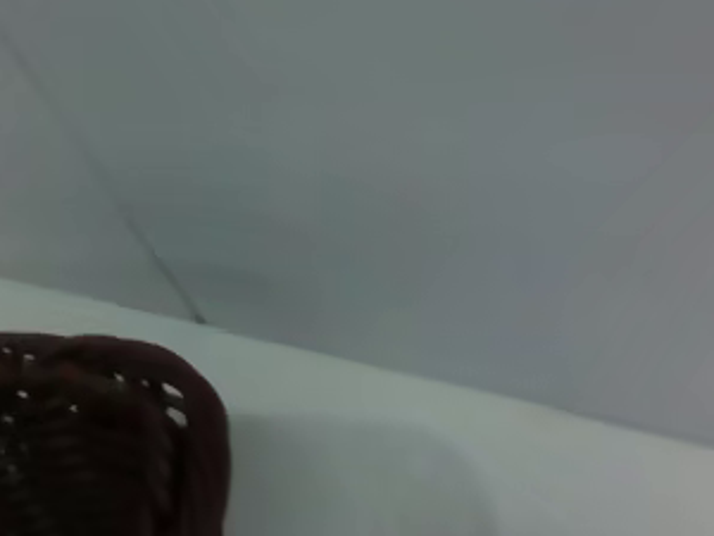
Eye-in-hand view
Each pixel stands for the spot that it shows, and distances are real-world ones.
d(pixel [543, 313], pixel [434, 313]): 4 cm
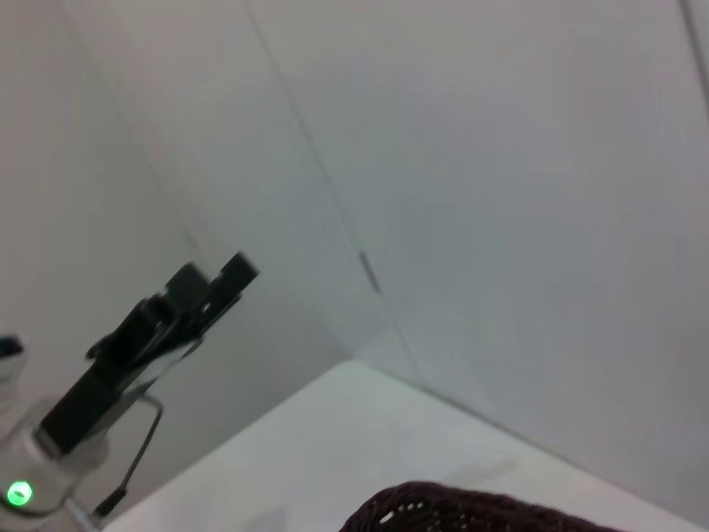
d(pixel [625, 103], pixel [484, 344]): 27 cm
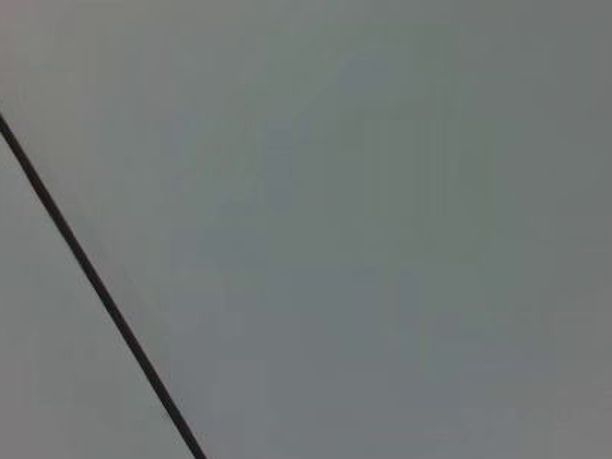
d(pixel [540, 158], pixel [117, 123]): 14 cm
